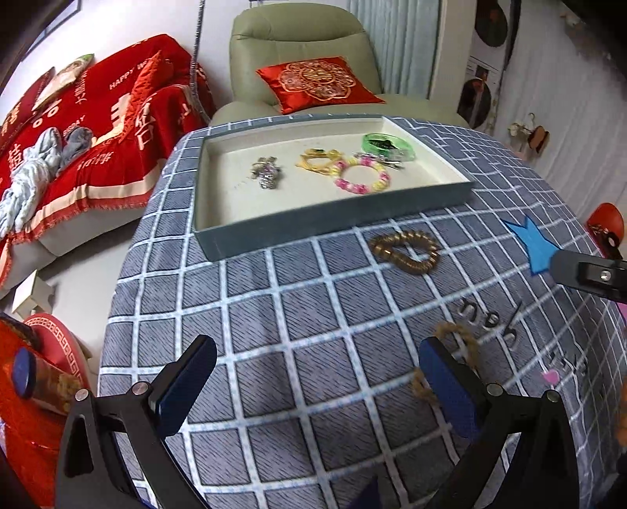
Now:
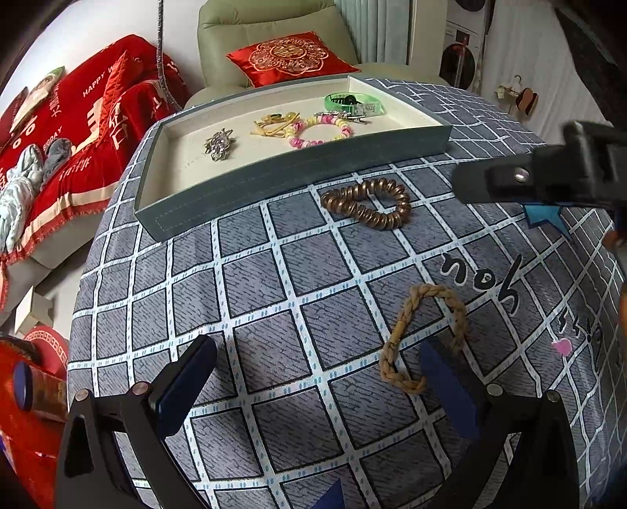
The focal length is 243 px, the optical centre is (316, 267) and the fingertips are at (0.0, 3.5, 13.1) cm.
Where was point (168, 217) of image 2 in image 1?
[227, 241]
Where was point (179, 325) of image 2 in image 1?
[237, 344]
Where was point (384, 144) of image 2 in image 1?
[420, 197]
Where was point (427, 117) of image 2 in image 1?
[454, 169]
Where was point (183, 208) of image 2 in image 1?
[243, 235]
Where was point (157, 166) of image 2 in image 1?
[204, 184]
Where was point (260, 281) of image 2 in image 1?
[316, 310]
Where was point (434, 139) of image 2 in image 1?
[459, 192]
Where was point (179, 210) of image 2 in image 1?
[238, 236]
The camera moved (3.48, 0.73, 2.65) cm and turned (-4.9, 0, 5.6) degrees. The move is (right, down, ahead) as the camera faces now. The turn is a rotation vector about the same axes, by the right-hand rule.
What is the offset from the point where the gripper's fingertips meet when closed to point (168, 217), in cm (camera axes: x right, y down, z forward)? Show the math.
Same point in image 1: (227, 241)
Lens distortion: too large to triangulate
Estimated depth ≈ 14.5 cm
Right of the camera ≈ -10.5 cm
Down from the camera ≈ -3.6 cm
From the fingertips = (right, down, depth) - fingertips = (-10.5, -3.6, 14.5) - (0.0, 3.5, 13.1) = (-10.5, -7.1, 1.4) cm
Between the fingers? no
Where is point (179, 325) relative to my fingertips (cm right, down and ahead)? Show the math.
Same point in image 1: (237, 344)
Lens distortion: too large to triangulate
Estimated depth ≈ 12.5 cm
Right of the camera ≈ -8.2 cm
Down from the camera ≈ 3.5 cm
From the fingertips = (right, down, depth) - fingertips = (-8.2, 3.5, 12.5) - (0.0, 3.5, 13.1) = (-8.2, 0.0, -0.6) cm
Between the fingers? no
